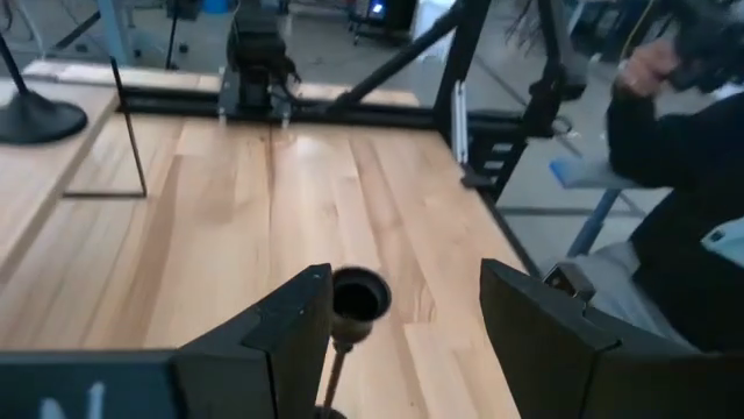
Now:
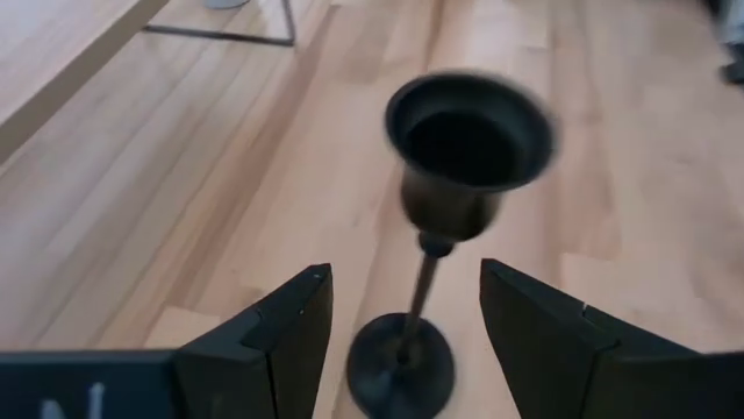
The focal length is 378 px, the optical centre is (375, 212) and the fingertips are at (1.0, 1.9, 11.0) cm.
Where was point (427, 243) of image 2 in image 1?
[338, 345]
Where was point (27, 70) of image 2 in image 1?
out of view
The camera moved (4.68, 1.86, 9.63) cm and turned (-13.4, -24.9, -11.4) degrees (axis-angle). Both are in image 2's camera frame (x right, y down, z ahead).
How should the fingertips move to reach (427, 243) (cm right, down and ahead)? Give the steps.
Same point in image 1: (338, 345)
Lens distortion: small
Without the rotation = (338, 345) rotated by (13.4, 24.9, 11.4) degrees = (487, 261)
Shift in x = 487 − 427 = 60 px
Pixels from centre = 487 − 375 = 112 px
Depth = (focal length × move right − pixels from centre × move ahead) / shift = (378 × 4.68 − 112 × 9.63) / 60 = (1769.04 − 1078.56) / 60 = 690.48 / 60 = 11.5 cm
Right of the camera = (x − centre x) × depth / focal length = (427 − 375) × 11.5 / 378 = 1.6 cm
Down from the camera = (y − centre y) × depth / focal length = (243 − 212) × 11.5 / 378 = 0.9 cm
Offset = (right, down, depth) − fingertips = (1.6, 0.9, 11.5) − (1.0, 1.9, 11.0) = (0.6, -1.0, 0.5) cm
Would closing now pinch that exact spot? maybe
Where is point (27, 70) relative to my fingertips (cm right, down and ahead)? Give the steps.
Same point in image 1: out of view, so can't triangulate
Estimated depth ≈ 17.7 cm
Right of the camera ≈ -16.5 cm
Down from the camera ≈ -6.7 cm
Offset = (right, down, depth) − fingertips = (-16.5, -6.7, 17.7) − (1.0, 1.9, 11.0) = (-17.5, -8.6, 6.7) cm
Would closing now pinch that exact spot? no
